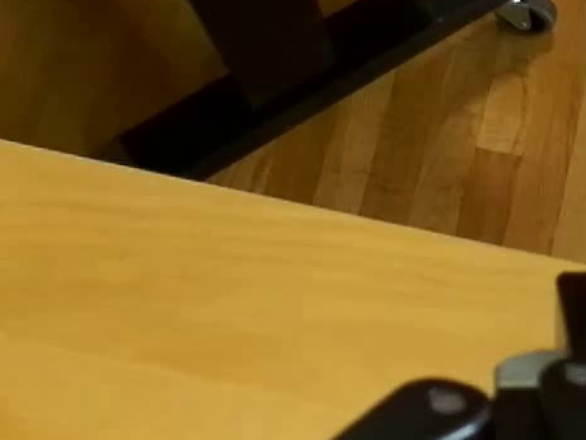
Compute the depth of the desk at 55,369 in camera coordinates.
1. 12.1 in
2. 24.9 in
1. 12.1 in

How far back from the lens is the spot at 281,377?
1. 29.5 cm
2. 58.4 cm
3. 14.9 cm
1. 29.5 cm

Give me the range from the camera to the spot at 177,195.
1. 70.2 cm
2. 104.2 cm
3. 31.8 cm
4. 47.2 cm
3. 31.8 cm

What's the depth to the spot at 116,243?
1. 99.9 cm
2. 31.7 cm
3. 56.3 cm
2. 31.7 cm

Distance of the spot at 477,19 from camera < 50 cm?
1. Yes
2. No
2. No

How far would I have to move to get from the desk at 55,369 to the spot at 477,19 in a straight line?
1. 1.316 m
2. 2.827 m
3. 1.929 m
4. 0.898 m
4. 0.898 m

